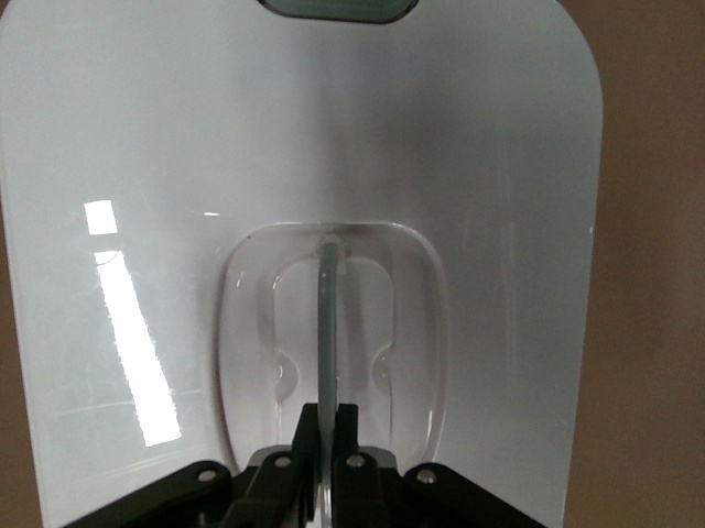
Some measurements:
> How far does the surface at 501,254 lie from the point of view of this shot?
The surface at 501,254 appears at a camera distance of 22.7 cm.
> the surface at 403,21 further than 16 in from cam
no
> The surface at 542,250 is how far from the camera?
The estimated depth of the surface at 542,250 from the camera is 23.2 cm.
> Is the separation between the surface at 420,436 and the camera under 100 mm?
no
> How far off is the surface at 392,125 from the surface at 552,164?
The straight-line distance between the surface at 552,164 and the surface at 392,125 is 8.9 cm.
